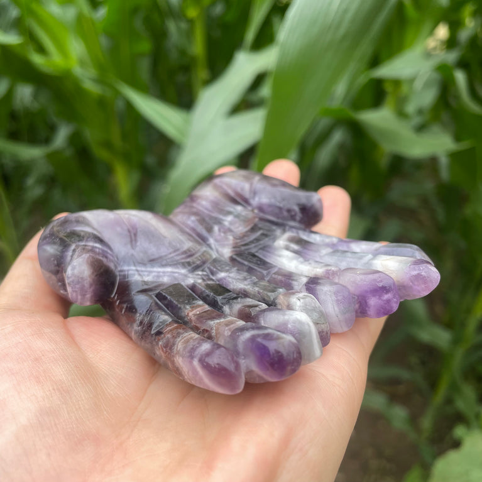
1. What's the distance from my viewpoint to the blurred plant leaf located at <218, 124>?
In camera coordinates, the blurred plant leaf located at <218, 124> has a depth of 543mm.
